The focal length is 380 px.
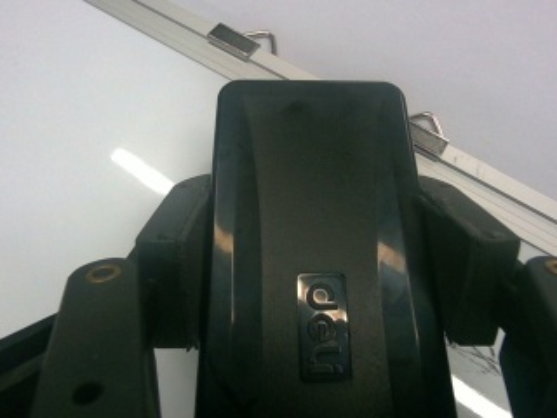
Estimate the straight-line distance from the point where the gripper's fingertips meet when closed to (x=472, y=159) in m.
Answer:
0.058

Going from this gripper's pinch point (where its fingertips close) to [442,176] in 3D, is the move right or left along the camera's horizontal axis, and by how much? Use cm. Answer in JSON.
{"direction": "right", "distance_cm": 4.2}

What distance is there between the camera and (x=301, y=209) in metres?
0.085

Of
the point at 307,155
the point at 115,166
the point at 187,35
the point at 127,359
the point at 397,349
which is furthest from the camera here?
the point at 187,35

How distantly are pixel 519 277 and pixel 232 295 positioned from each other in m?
0.055

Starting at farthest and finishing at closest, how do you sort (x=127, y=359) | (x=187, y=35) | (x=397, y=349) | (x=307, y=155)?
(x=187, y=35)
(x=307, y=155)
(x=397, y=349)
(x=127, y=359)

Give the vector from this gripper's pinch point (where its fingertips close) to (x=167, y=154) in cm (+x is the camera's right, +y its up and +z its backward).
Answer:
(-4.6, 2.6, -1.1)

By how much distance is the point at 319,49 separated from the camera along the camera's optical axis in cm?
15.2

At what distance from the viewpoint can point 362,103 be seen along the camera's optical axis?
0.326 ft

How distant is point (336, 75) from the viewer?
147 millimetres

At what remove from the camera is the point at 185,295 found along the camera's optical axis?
0.073 metres

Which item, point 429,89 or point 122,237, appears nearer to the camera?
point 122,237

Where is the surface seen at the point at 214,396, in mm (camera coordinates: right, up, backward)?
(-12, -35, -70)

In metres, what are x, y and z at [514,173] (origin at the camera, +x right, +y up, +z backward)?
(0.083, 0.013, -0.131)

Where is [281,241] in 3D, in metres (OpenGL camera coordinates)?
(0.001, -0.007, -0.082)

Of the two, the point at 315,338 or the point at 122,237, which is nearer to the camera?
the point at 315,338

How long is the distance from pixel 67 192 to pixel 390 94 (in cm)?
10.0

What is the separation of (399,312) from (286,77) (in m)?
0.091

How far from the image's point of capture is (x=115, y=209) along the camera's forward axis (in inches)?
4.53

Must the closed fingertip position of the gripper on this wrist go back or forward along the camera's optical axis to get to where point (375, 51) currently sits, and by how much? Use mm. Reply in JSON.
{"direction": "forward", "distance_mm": 40}

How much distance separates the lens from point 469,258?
0.232ft

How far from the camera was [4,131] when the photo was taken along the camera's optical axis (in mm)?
125

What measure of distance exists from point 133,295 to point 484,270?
0.064 meters

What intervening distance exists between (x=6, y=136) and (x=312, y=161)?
0.342 feet

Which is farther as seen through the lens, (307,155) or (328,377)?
(307,155)

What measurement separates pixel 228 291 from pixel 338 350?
0.97 inches

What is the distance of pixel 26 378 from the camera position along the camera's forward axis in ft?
0.203
